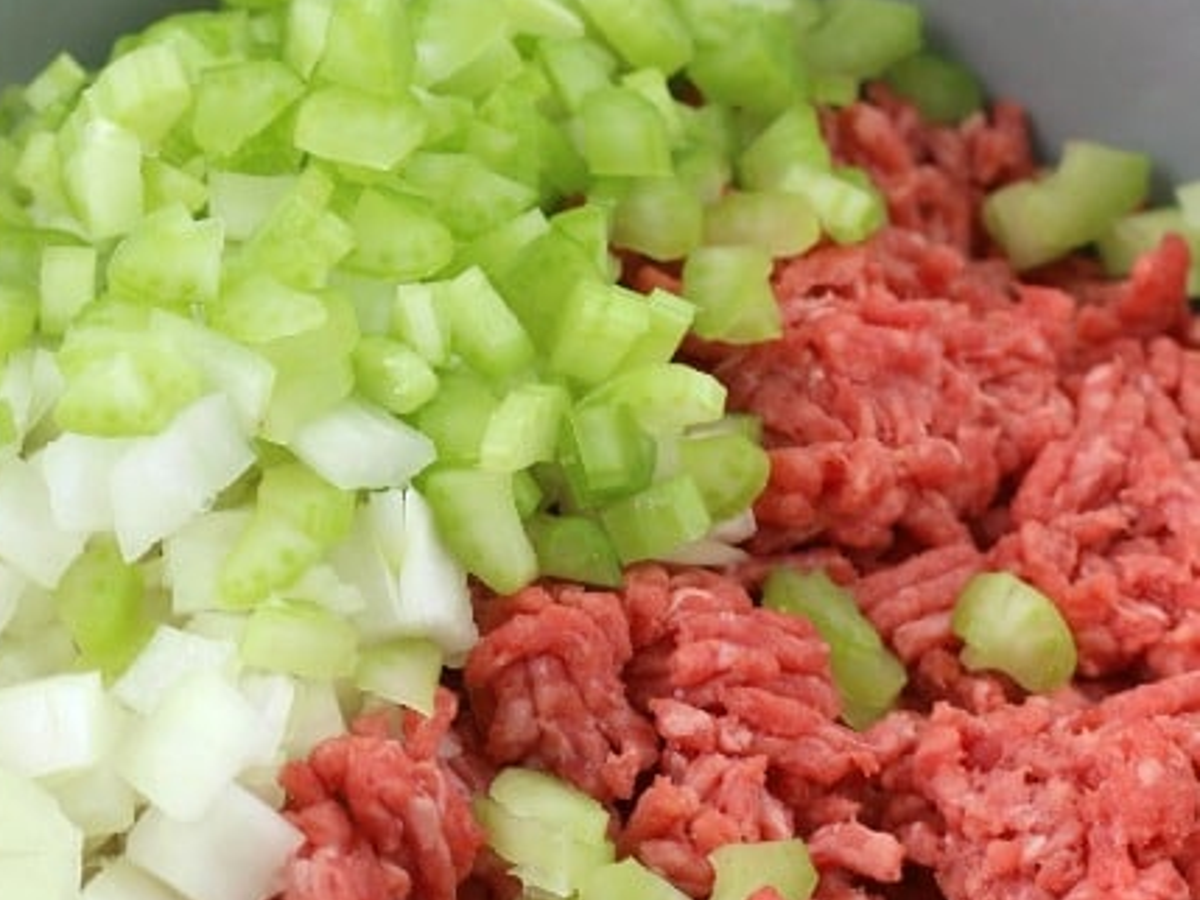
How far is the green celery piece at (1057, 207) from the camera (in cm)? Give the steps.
Endpoints: (999, 249), (1142, 155)
Physical size ≈ 2.1 cm
Size in the image = √((1142 − 999)² + (249 − 155)²) = 171 px
Focal length ≈ 6580 px
Depth = focal length × physical size / size in the image = 6580 × 2.1 / 171 = 80.8 cm
